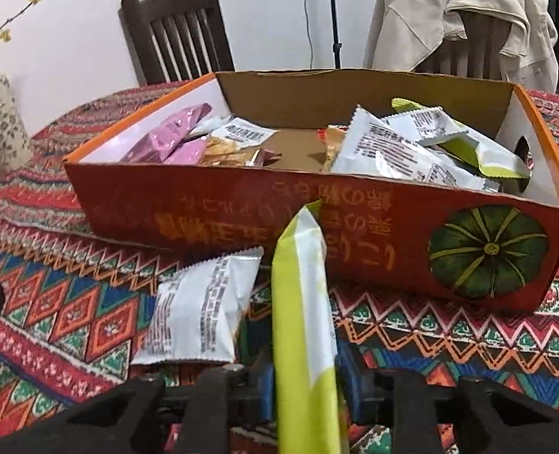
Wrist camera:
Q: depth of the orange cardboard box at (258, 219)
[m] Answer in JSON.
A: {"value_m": 0.206}
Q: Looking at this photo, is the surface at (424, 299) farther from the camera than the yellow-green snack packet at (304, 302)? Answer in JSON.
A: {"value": true}
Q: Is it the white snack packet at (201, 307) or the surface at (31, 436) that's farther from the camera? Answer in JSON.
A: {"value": "white snack packet at (201, 307)"}
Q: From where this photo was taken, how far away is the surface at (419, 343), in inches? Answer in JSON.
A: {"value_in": 6.7}
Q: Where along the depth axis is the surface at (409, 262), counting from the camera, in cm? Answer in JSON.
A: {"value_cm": 18.4}
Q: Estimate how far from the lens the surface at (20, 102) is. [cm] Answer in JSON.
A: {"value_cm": 61.2}
